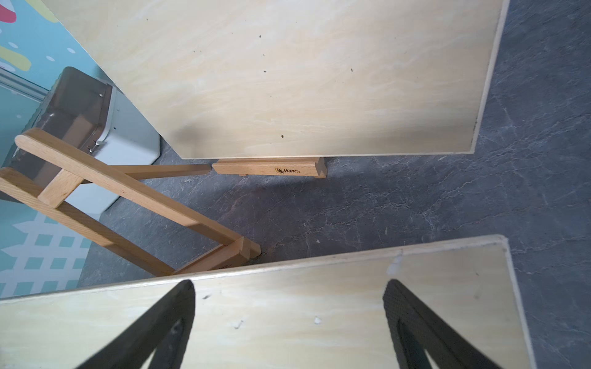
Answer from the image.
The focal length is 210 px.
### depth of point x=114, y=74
0.316 m

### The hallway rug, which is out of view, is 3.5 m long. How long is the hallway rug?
The hallway rug is 3.5 m long.

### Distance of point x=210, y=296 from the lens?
0.190 m

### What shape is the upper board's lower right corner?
It is a fairly sharp, angular corner.

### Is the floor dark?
Yes, the floor is a dark grey.

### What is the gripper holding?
Nothing that can be seen.

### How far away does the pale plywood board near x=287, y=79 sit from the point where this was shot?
0.209 m

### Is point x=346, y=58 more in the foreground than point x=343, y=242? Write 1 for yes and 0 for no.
1

